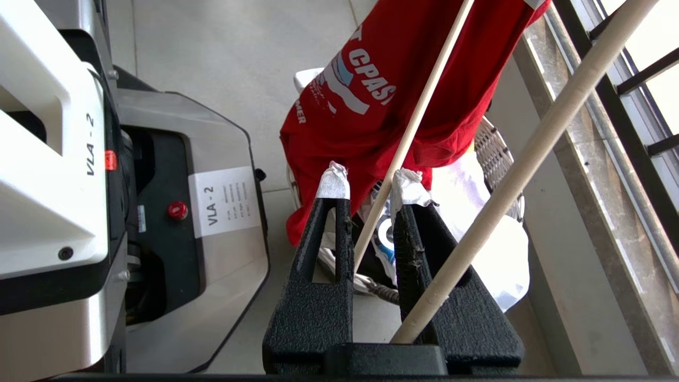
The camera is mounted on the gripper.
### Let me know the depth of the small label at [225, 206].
Looks like 53.7 cm.

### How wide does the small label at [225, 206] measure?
It measures about 9.9 cm.

